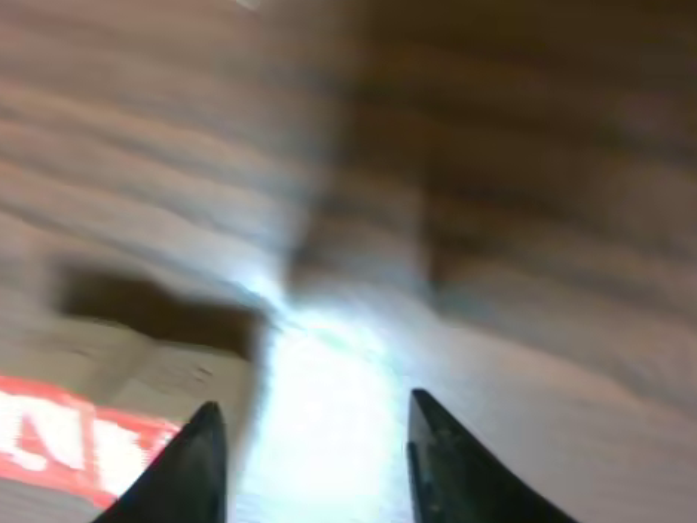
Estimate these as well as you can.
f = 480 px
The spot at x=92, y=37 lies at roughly 98 millimetres from the camera.
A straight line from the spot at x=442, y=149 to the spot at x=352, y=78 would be 23 millimetres long.
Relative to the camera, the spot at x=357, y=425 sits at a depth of 127 millimetres.
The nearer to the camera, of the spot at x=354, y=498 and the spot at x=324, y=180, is the spot at x=324, y=180.
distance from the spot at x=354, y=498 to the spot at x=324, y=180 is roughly 90 millimetres
